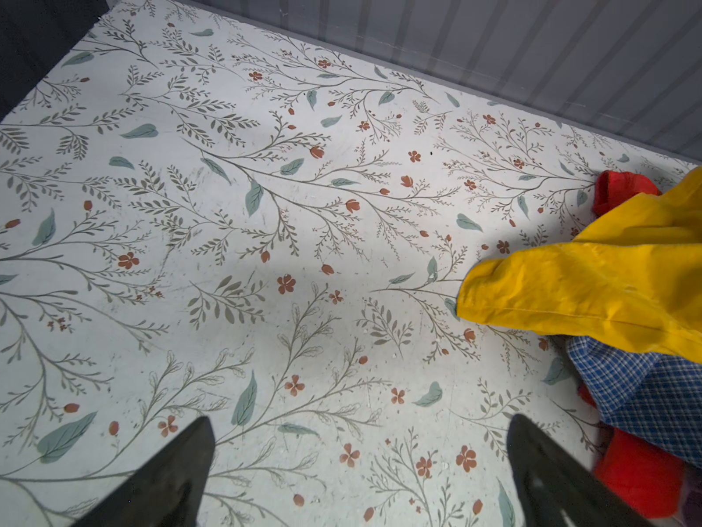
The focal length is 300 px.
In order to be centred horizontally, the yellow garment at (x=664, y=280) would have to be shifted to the left.
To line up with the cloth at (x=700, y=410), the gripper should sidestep right.
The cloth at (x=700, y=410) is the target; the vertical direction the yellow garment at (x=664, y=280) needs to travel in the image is down.
